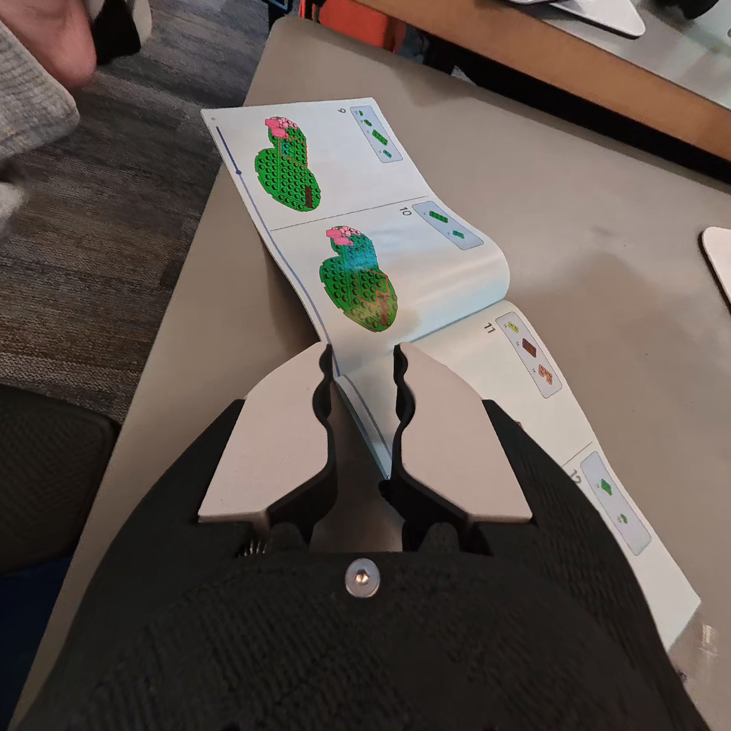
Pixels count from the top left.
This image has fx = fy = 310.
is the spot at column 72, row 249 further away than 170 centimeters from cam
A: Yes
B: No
B
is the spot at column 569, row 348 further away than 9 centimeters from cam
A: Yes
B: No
A
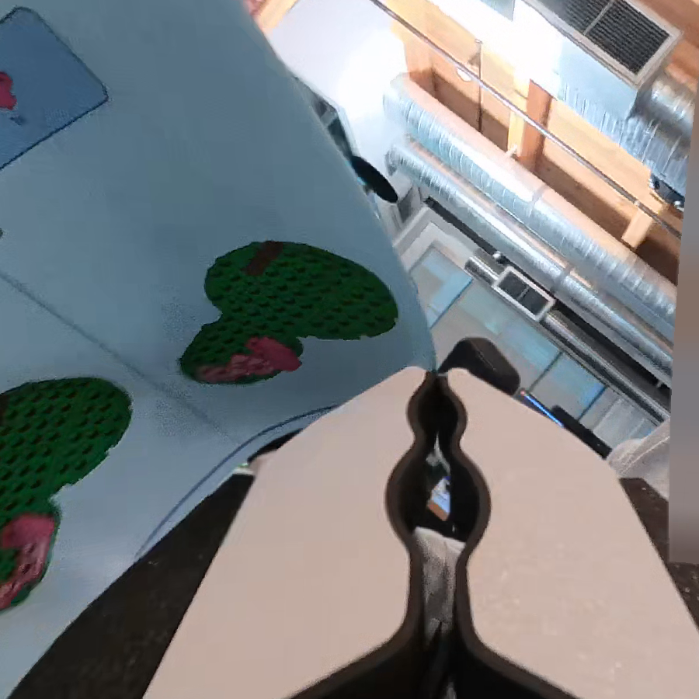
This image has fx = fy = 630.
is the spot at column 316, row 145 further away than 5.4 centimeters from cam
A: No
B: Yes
B
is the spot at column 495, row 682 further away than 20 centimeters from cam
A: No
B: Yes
A
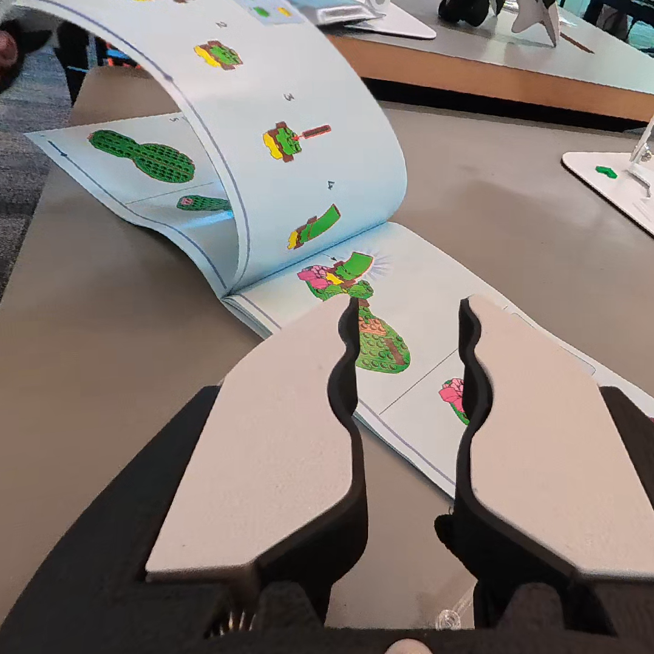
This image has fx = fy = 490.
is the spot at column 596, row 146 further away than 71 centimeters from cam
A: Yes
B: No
B
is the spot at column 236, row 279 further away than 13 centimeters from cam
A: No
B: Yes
B
